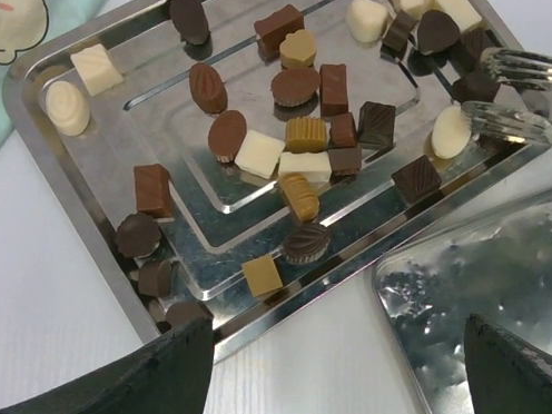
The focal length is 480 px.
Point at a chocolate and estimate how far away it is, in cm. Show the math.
Pixel: (206, 86)
Endpoints: (198, 63), (215, 112)
Apparent size = √((215 − 198)² + (112 − 63)²) = 52 px
Physical size ≈ 3.6 cm
Depth = focal length × physical size ÷ apparent size = 480 × 3.6 ÷ 52 = 33.2 cm
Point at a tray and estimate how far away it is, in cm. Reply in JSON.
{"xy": [528, 266], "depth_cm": 34.6}
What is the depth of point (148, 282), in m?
0.31
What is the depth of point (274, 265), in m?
0.32
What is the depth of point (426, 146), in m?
0.36
